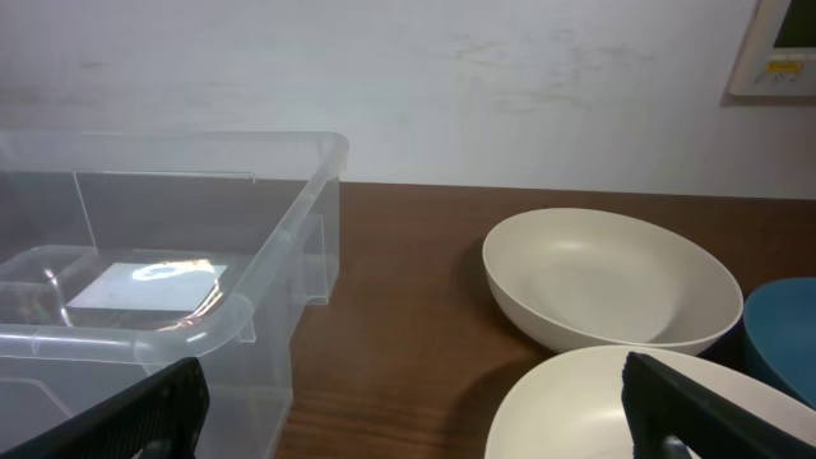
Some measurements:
**Question:** How much approach distance remains between the fingertips and the bowl at (602, 281)? Reply in plain English.
**Answer:** The fingertips would draw even with the bowl at (602, 281) after a forward move of 27.8cm.

**Question:** State whether the container at (171, 231) appears left or right of the gripper. Reply in plain English.
**Answer:** The side of the gripper that the container at (171, 231) is on is the left.

**Question:** From the camera, how far is the container at (171, 231)? Reply in plain English.
**Answer:** The distance between the camera and the container at (171, 231) comes out to 44.4cm.

**Question:** How far must I translate sideways so my jaws align with the bowl at (602, 281)? Reply in plain English.
**Answer:** With respect to the gripper tips, the lateral displacement of the bowl at (602, 281) is 19.4cm right.

